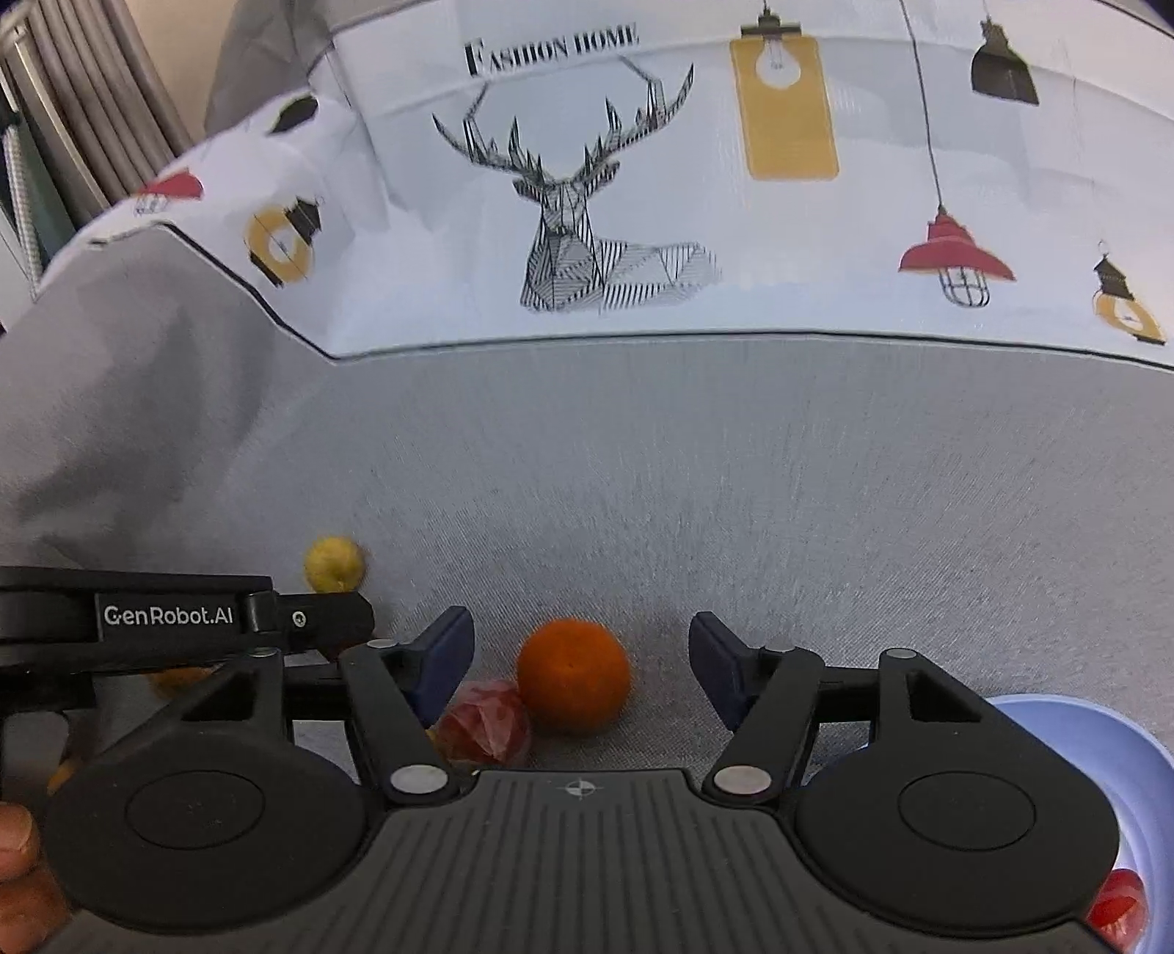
Determine the physical width of the small orange at pixel 572,667.
1.5 inches
Estimate the distance between the camera and the small orange at pixel 572,667.
6.5 inches
